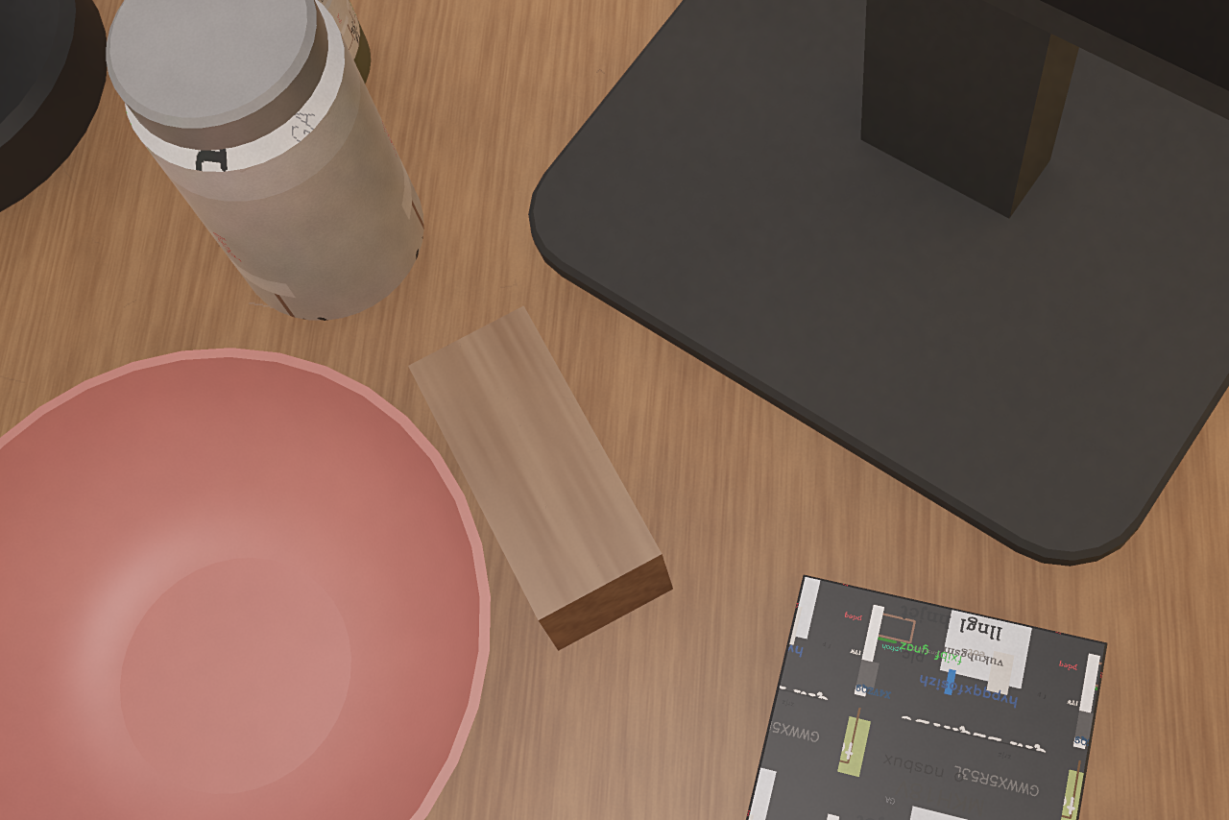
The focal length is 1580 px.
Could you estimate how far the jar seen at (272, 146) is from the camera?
Roughly 42.9 cm

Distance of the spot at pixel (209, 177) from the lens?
Roughly 43.4 cm

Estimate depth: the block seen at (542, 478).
Roughly 45.5 cm

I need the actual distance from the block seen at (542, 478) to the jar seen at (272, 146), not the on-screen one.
Roughly 11.9 cm

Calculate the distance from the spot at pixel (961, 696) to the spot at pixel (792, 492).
Roughly 8.6 cm

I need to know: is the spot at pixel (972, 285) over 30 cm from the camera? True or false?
True

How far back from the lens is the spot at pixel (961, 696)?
Roughly 42.8 cm

